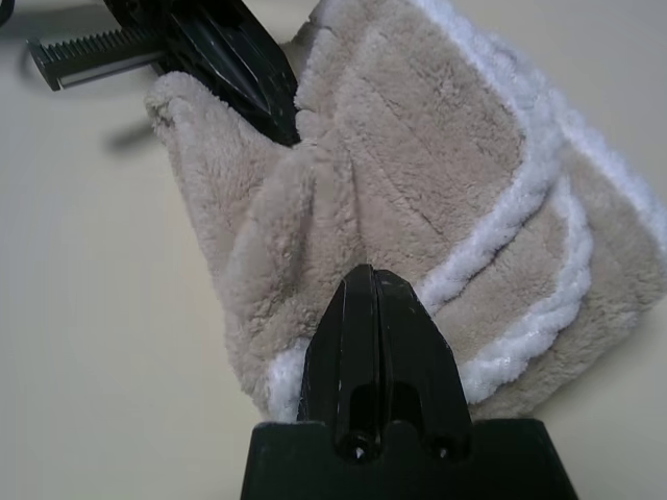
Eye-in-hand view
Operator: Kindly provide the distance between the spot at column 547, row 283 and the spot at column 461, row 170. (Unit: mm)
Robot: 42
Operator: From this vantage point, how far off is the spot at column 610, row 439 in mm?
Robot: 130
Operator: Can you see whether the spot at column 90, row 45 or the spot at column 461, row 170 is farther from the camera?
Robot: spot at column 90, row 45
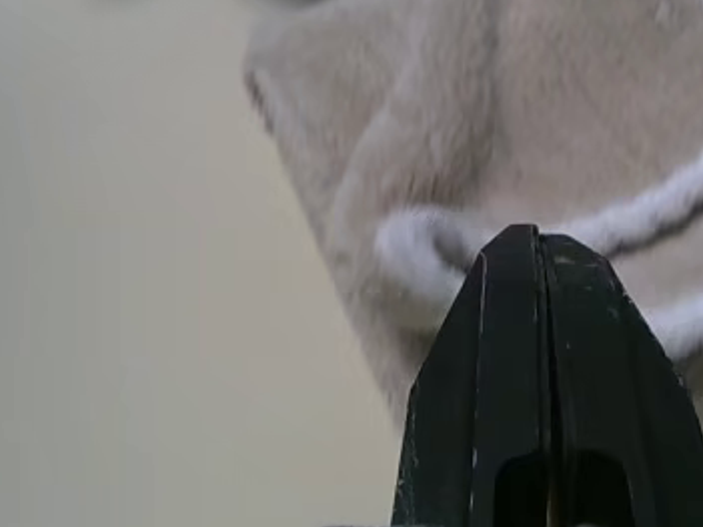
Operator: Kindly provide the distance between the spot at column 197, row 515 and the spot at column 569, row 209. (Unit: mm)
Robot: 106
Operator: From this vantage point, how far off is the spot at column 569, row 209 in mm?
Robot: 172
Operator: Can you see whether the spot at column 545, row 379 or the spot at column 83, row 17 is farther from the camera?
Robot: spot at column 83, row 17
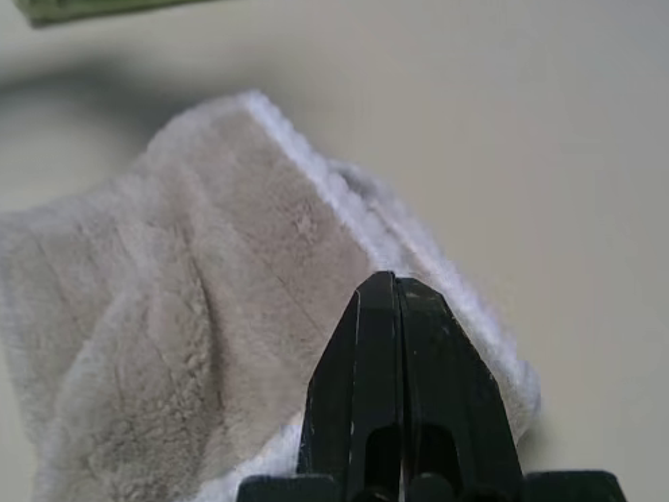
Operator: Kindly provide the distance between the spot at column 630, row 163 and the spot at column 254, row 177. (Unit: mm)
Robot: 234
Operator: From this vantage point, how far off is the spot at column 614, row 66 in mm?
Robot: 386
Operator: Can you see whether the spot at column 630, row 163 or the spot at column 254, row 177 is farther from the camera?
Robot: spot at column 630, row 163
